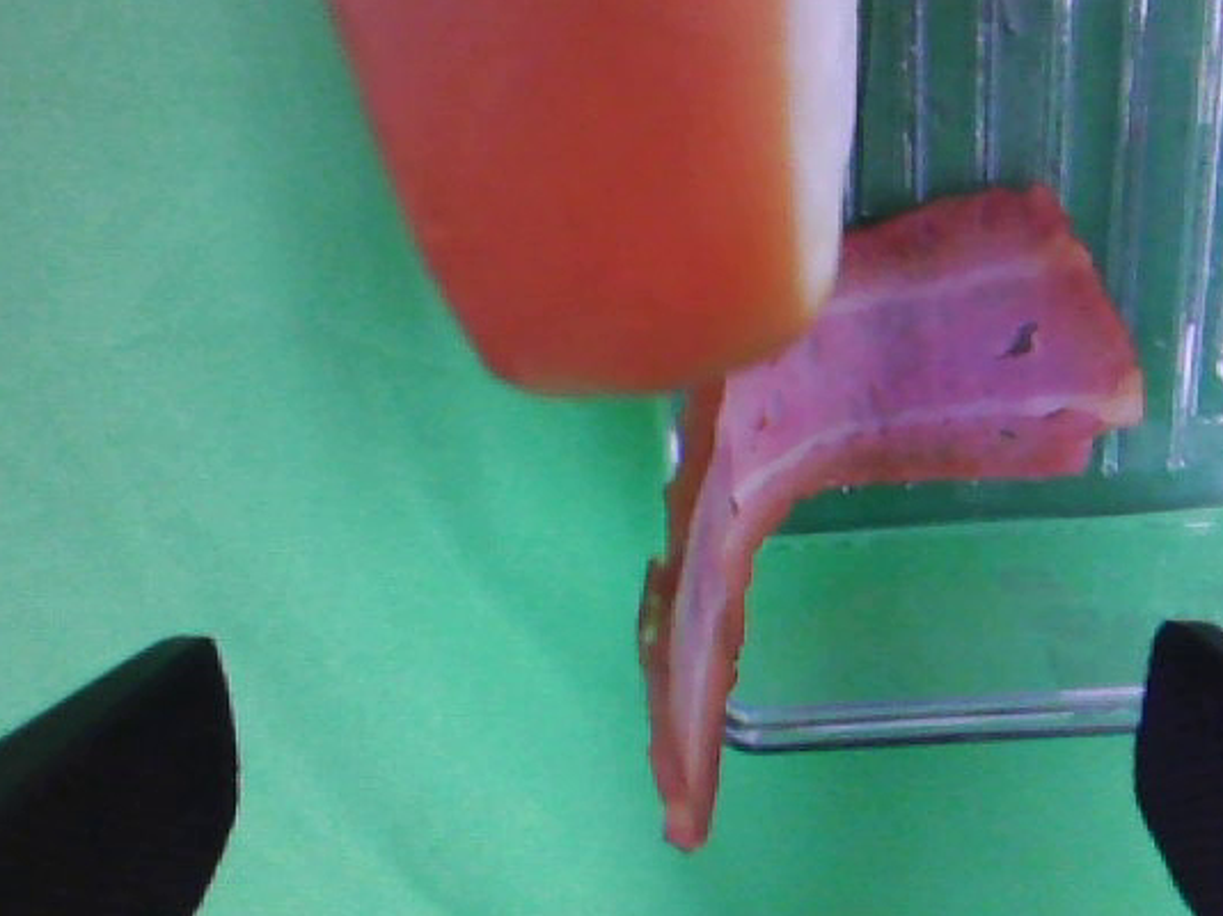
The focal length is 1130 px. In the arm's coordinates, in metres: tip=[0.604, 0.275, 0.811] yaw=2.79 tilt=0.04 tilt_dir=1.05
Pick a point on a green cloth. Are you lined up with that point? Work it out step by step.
Green cloth: pixel (234, 429)
Where the gripper would land: (684, 705)
Gap right in the picture: about -0.076 m
Gap up in the picture: about -0.003 m
Picture right, in the arm's axes = (cos(yaw), sin(yaw)) = (cos(2.79), sin(2.79)) = (-0.939, 0.344)
Picture up, in the arm's axes = (-sin(yaw), cos(yaw)) = (-0.344, -0.939)
Move = gap right * picture right + gap up * picture up = -0.076 * (-0.939, 0.344) + (-0.003) * (-0.344, -0.939) = (0.072, -0.023) m
Target = tip + move = (0.604, 0.275) + (0.072, -0.023) = (0.676, 0.252) m
Length of the move = sqrt(0.072^2 + (-0.023)^2) = 0.076 m
Lined up (within 0.02 m)? 0.076 >= 0.02, so no
